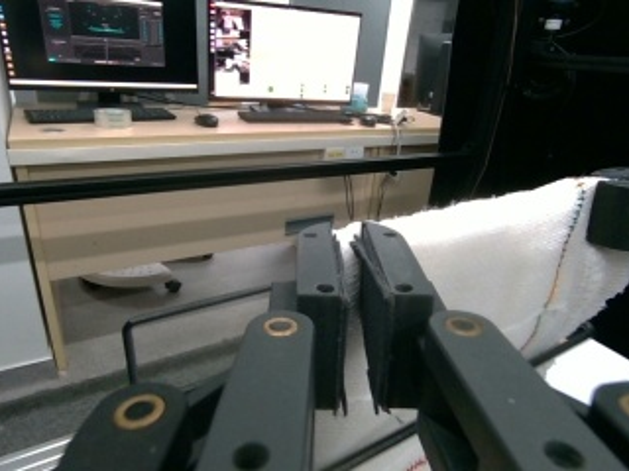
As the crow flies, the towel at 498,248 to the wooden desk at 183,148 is 118cm.
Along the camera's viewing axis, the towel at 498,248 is 12cm out.
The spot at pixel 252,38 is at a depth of 155cm.
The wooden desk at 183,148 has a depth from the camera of 119cm.
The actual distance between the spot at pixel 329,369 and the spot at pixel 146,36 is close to 159cm.
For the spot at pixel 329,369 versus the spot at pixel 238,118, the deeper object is the spot at pixel 238,118.
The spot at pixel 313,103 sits 176cm from the camera.
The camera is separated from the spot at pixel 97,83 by 137cm.
